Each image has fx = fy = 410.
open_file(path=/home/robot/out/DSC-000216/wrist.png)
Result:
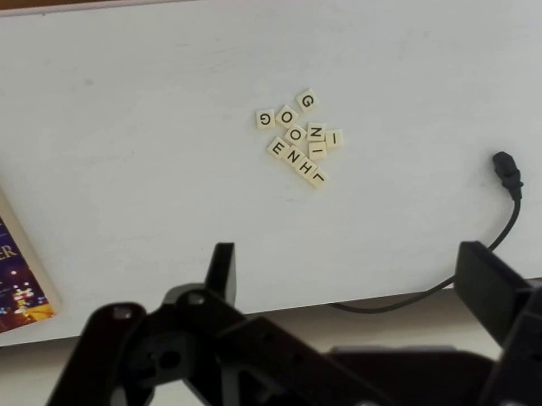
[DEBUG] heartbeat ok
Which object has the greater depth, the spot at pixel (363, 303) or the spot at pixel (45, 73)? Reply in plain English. Given the spot at pixel (363, 303) and the spot at pixel (45, 73), the farther one from the lens is the spot at pixel (363, 303).
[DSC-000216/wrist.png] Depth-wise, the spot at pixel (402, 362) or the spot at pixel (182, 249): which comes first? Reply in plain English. Of the spot at pixel (402, 362) and the spot at pixel (182, 249), the one in front from the camera's view is the spot at pixel (402, 362).
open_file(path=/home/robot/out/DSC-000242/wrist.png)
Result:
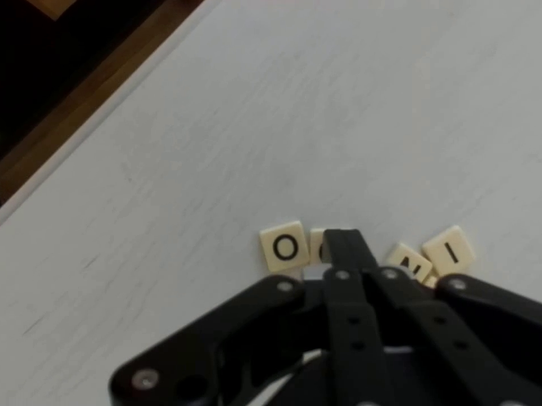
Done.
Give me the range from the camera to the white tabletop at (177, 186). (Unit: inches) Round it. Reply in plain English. The white tabletop at (177, 186) is at a depth of 7 inches.
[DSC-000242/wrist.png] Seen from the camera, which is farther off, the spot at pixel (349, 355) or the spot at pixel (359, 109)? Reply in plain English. Ranking the spot at pixel (349, 355) and the spot at pixel (359, 109) by depth, the farther comes out as the spot at pixel (359, 109).
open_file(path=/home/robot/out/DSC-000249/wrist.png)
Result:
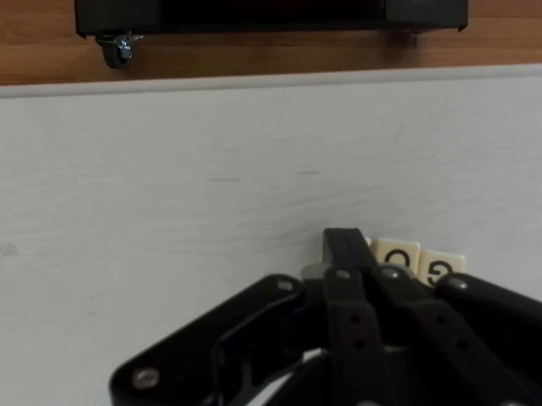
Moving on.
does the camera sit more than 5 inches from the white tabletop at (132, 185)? Yes
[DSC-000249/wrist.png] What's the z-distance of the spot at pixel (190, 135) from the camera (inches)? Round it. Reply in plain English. The distance from the camera to the spot at pixel (190, 135) comes out to 7 inches.
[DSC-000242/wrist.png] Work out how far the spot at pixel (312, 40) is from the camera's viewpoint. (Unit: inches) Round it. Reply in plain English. As far as I can tell, the spot at pixel (312, 40) is 7 inches from the camera.
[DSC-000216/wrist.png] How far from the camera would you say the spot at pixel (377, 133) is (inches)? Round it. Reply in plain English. In camera coordinates, the spot at pixel (377, 133) has a depth of 18 inches.
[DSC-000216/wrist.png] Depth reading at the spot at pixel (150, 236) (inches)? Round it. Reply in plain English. The camera is separated from the spot at pixel (150, 236) by 19 inches.
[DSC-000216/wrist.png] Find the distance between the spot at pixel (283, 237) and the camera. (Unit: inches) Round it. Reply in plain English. The spot at pixel (283, 237) sits 19 inches from the camera.
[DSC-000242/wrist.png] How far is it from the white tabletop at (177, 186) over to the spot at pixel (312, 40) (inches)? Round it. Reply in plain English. The distance of the white tabletop at (177, 186) from the spot at pixel (312, 40) is about 3 inches.
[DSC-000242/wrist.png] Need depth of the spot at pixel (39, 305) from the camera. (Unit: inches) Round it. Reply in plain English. The spot at pixel (39, 305) is at a depth of 7 inches.
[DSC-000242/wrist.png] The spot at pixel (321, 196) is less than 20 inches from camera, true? Yes
